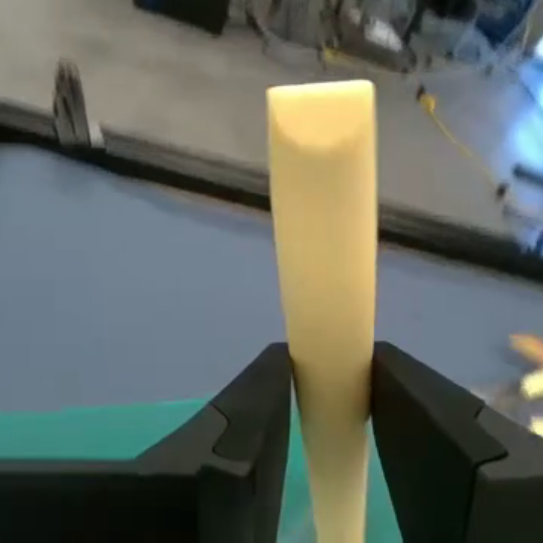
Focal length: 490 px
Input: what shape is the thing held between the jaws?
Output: long, narrow strip
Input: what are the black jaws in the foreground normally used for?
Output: gripping and holding objects
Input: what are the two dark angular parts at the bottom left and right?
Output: gripper fingers
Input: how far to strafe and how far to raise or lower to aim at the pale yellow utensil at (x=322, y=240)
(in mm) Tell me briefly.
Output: Jog 3 millimetres left and 32 millimetres up.
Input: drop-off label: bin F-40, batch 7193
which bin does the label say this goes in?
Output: F-40
